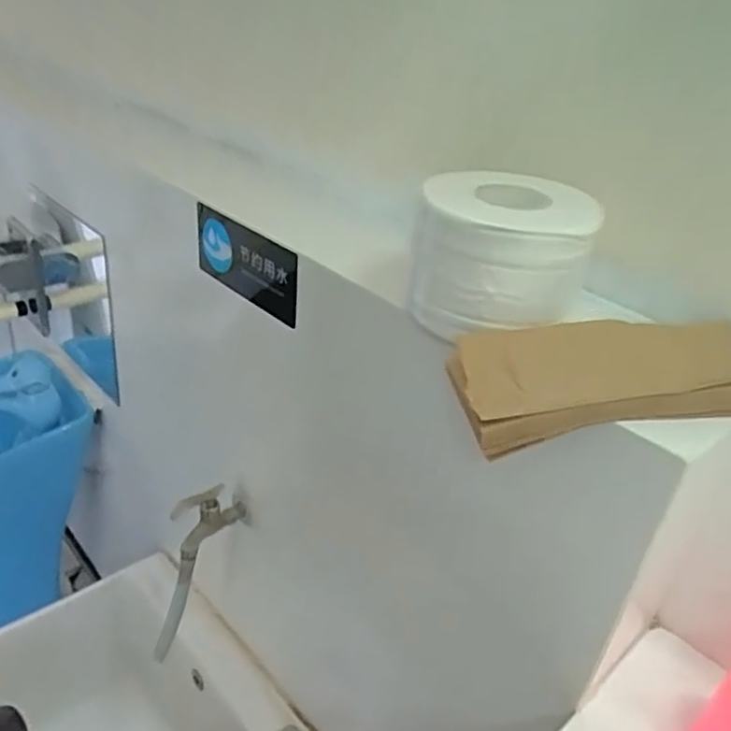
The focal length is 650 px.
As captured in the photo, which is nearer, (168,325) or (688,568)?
(688,568)

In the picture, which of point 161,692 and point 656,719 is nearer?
point 656,719

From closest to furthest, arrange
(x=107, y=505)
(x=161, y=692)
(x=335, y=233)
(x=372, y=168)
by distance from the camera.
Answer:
(x=372, y=168) → (x=335, y=233) → (x=161, y=692) → (x=107, y=505)

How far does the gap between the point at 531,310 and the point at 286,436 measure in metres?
0.546

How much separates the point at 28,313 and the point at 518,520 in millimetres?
1125

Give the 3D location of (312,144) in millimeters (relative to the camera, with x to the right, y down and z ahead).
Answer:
(-62, -259, 763)

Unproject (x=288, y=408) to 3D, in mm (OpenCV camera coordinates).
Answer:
(-110, 61, 931)

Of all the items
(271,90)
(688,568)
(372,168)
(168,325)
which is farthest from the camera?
(168,325)

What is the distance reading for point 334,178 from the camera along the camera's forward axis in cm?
77.3

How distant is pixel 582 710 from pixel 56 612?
3.036ft

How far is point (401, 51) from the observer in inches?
17.29

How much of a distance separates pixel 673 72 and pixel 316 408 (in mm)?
682

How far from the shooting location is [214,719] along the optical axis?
3.611ft

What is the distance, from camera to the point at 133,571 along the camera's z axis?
1139 millimetres

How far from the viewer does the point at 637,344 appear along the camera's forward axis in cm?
45.2

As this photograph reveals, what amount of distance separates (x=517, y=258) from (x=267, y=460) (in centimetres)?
63.1

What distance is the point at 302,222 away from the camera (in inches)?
35.70

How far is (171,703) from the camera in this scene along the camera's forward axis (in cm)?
110.5

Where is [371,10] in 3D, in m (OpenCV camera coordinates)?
(0.004, -0.241, 0.444)

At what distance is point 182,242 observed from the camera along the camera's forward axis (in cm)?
163.5

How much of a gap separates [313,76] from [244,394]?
1.577 feet

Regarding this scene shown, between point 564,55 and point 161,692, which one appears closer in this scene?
point 564,55

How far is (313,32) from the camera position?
0.584 m
